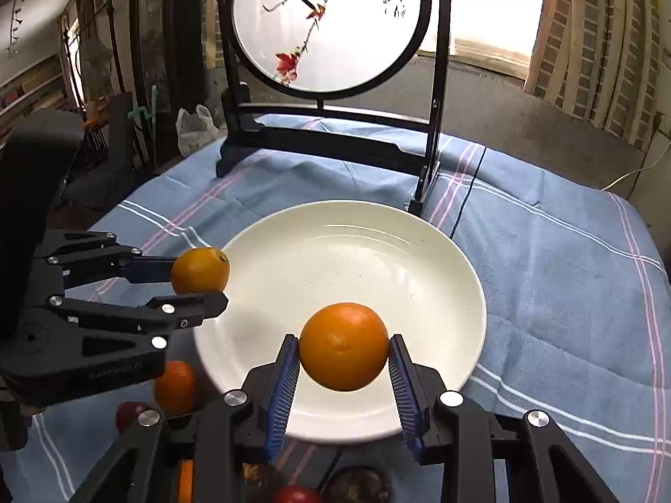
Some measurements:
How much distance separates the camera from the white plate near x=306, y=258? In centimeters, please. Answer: About 31.4 centimeters.
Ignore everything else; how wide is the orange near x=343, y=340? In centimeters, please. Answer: About 3.5 centimeters.
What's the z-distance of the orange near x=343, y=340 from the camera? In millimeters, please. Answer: About 108 millimeters.
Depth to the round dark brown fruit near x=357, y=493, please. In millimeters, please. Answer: About 151 millimeters.
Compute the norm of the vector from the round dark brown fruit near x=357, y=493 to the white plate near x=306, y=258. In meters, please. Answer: About 0.230 meters.
